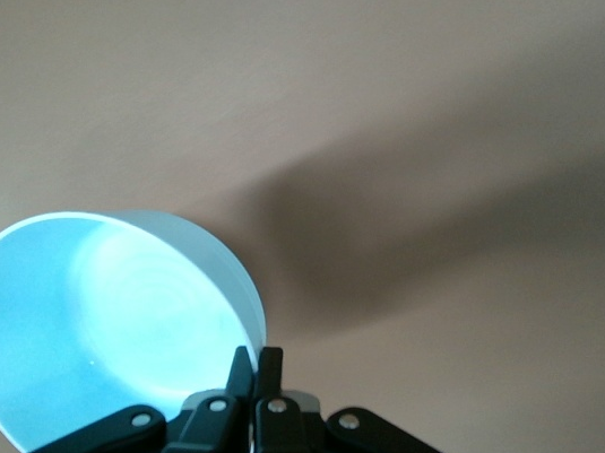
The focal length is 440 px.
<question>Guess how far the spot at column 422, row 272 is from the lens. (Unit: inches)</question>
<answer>It's 11.0 inches away.</answer>
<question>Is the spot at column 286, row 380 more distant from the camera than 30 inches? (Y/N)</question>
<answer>N</answer>
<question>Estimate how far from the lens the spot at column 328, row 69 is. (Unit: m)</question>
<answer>Roughly 0.257 metres from the viewpoint.</answer>
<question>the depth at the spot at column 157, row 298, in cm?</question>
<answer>19.9 centimetres or so.</answer>
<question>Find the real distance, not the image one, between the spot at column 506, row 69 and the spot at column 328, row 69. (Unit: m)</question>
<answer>Straight line: 0.098 metres.</answer>
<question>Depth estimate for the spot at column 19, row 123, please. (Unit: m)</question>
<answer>I'd say 0.302 metres.</answer>
